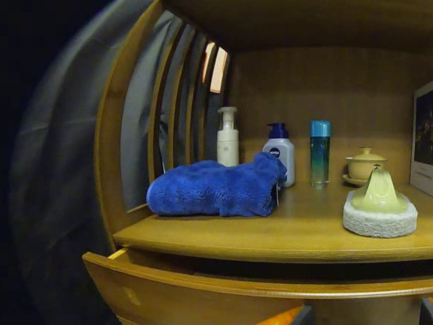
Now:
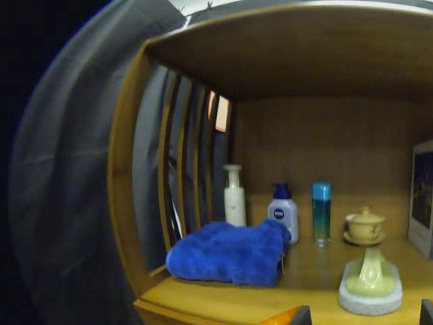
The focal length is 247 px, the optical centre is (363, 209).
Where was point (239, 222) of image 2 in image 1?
[231, 162]
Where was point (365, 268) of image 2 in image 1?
[373, 185]
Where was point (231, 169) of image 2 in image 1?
[226, 110]
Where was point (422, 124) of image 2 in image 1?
[424, 72]
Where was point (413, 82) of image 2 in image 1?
[414, 29]
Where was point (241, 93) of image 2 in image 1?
[241, 44]
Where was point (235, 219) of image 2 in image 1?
[227, 159]
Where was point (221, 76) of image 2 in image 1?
[224, 25]
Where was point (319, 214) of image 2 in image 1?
[317, 152]
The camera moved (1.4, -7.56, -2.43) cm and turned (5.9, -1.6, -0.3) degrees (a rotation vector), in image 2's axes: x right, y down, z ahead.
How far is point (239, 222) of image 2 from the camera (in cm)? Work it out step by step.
Same point in image 1: (231, 162)
Lens distortion: too large to triangulate
Depth ≈ 42.5 cm
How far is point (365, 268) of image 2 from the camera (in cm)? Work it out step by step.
Same point in image 1: (373, 185)
Lens distortion: too large to triangulate
Depth ≈ 25.7 cm
